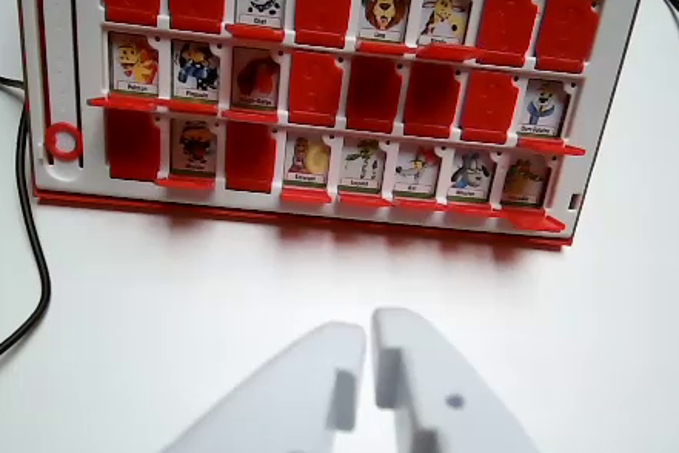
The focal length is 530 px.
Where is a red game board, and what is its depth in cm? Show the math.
Position in the image: (324, 73)
Edge pixels: (29, 79), (614, 83)
Size in pixels = sqrt((614 - 29)^2 + (83 - 79)^2) = 585 px
Real size: about 30.5 cm
Depth = focal length * real size / size in pixels = 530 * 30.5 / 585 = 27.6 cm
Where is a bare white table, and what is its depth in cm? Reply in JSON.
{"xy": [616, 365], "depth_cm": 29.3}
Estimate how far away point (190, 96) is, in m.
0.286
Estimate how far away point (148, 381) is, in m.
0.264
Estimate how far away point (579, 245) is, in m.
0.327
